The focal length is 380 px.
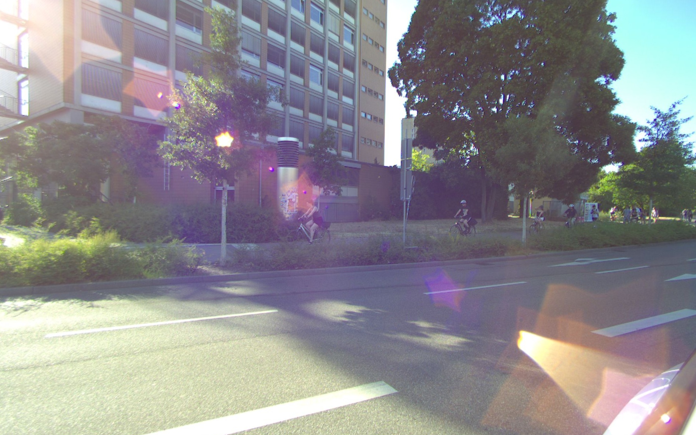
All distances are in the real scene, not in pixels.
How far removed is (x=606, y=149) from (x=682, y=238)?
328 inches

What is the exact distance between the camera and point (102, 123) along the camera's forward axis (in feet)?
77.1

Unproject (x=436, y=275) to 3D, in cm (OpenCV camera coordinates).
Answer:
(214, 135, 926)

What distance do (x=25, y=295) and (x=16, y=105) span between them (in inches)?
1352

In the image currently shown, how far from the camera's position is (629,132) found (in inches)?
937

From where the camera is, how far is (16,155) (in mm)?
23053

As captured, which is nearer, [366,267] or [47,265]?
[47,265]

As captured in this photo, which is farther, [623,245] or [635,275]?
[623,245]

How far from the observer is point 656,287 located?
7982 mm

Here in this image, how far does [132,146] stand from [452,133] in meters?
19.0

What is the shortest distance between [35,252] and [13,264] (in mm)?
442

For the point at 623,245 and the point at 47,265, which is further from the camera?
the point at 623,245

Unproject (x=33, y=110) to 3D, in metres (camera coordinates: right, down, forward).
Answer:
(-23.92, -7.81, 28.16)

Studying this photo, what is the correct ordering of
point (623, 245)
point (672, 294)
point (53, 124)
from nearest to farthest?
point (672, 294) < point (623, 245) < point (53, 124)

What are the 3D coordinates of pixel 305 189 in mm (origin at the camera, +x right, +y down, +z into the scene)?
(-3033, -1915, 26686)

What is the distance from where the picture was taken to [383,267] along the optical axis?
10.5 meters

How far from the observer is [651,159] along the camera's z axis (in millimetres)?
20502

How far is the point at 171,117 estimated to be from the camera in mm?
8330

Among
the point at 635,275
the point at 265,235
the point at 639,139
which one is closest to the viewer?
the point at 635,275

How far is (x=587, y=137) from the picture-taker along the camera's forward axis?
25370 mm

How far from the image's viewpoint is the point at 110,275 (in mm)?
7934

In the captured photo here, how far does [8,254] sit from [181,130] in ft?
13.6

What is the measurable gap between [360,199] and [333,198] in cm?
337
